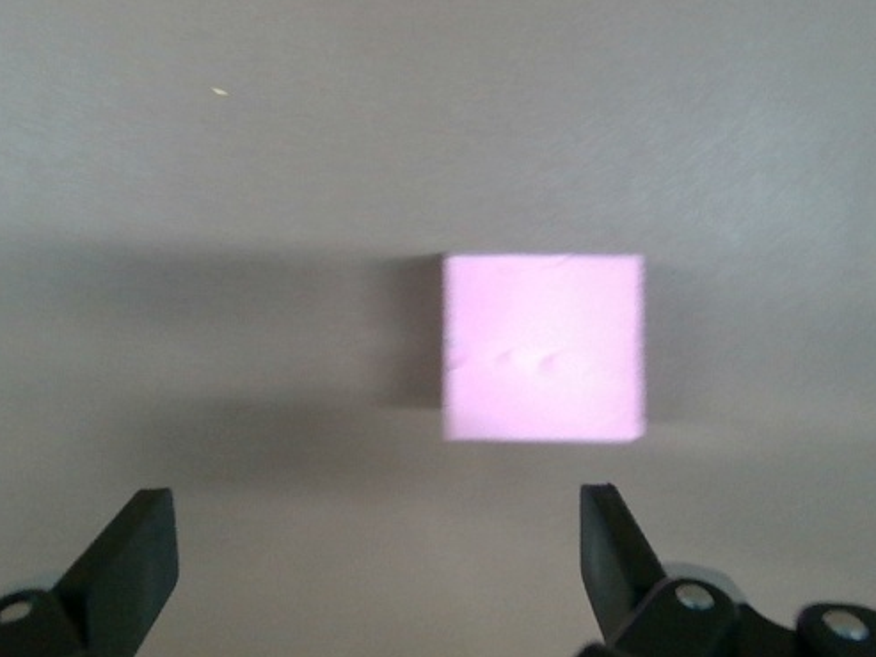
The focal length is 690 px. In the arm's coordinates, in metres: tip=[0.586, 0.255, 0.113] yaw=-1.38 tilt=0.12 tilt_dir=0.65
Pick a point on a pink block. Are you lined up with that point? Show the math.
Pink block: at (541, 329)
Going straight down, the gripper lands at: (411, 388)
Error right in the image: about 0.046 m
Error up in the image: about 0.031 m
Image right, in the arm's axes = (cos(yaw), sin(yaw)) = (cos(-1.38), sin(-1.38)) = (0.190, -0.982)
Image up, in the arm's axes = (-sin(yaw), cos(yaw)) = (0.982, 0.190)
Move = error right * image right + error up * image up = 0.046 * (0.190, -0.982) + 0.031 * (0.982, 0.190) = (0.039, -0.039) m
New position = tip + move = (0.586, 0.255) + (0.039, -0.039) = (0.625, 0.216) m
Length of the move = sqrt(0.039^2 + (-0.039)^2) = 0.055 m
Lined up (within 0.02 m)? 0.055 >= 0.02, so no
